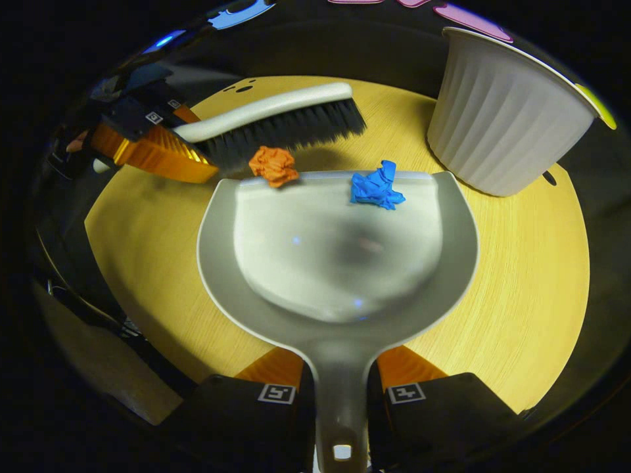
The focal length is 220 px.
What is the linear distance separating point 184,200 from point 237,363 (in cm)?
24.4

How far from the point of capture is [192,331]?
0.587 ft

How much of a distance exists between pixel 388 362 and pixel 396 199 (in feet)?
0.471

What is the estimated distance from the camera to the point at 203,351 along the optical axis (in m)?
0.168

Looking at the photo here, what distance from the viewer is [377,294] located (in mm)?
154

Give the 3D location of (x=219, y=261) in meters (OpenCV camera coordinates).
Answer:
(-0.079, 0.022, 0.158)

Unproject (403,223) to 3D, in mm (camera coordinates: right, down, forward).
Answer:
(75, -14, 169)

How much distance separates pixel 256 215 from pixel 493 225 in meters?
0.263

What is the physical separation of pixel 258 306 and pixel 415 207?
16.2cm

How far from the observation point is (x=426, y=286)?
0.475 feet

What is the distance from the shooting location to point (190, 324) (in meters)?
0.183

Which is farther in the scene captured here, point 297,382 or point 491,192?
point 491,192

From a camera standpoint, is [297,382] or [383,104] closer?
[297,382]

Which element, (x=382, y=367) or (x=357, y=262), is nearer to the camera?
(x=382, y=367)

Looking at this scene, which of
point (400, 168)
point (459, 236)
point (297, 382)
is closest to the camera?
point (297, 382)

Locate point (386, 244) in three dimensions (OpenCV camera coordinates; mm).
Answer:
(59, 7, 167)

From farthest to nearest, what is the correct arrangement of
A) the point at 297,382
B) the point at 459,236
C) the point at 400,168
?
the point at 400,168, the point at 459,236, the point at 297,382

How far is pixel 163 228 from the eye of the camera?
24.0 centimetres

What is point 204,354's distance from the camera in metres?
0.167

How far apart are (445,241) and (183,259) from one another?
0.280 m

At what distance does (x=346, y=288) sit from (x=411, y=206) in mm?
99

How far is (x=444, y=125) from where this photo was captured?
6.87 inches

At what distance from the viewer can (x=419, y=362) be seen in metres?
0.084
